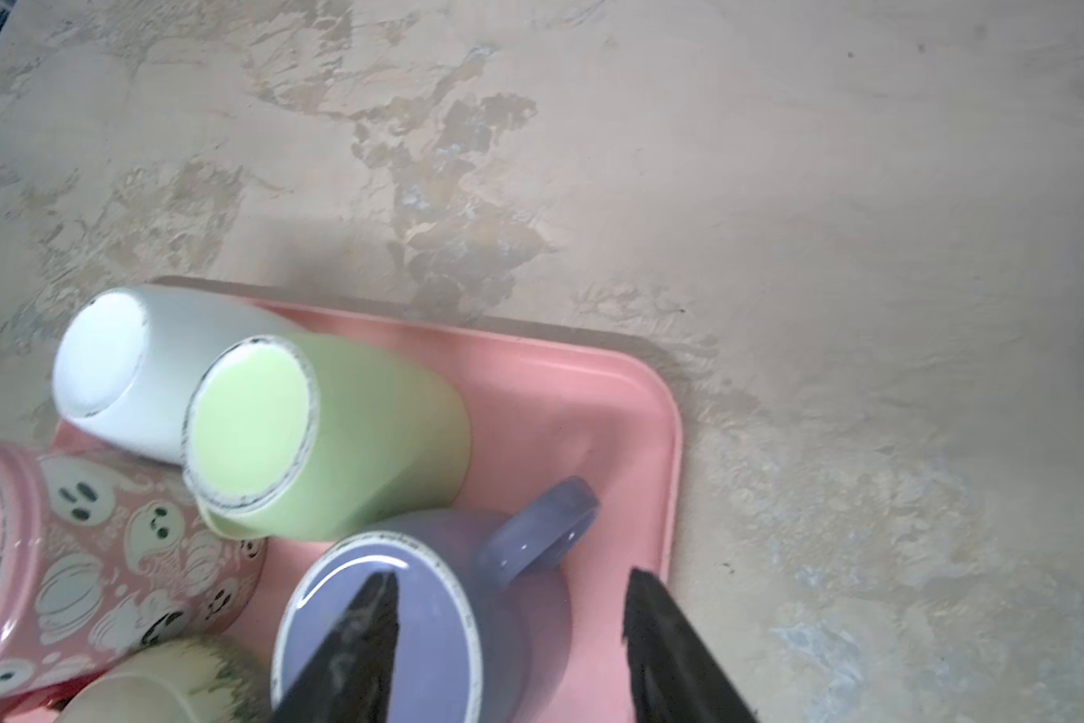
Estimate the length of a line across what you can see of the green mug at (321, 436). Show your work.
True span ≈ 11.5 cm
Edges: (184, 434), (470, 439)
Span in pixels = √((470 − 184)² + (439 − 434)²) = 286 px
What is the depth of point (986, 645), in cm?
18.7
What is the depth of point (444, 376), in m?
0.28
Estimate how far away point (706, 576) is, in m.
0.22
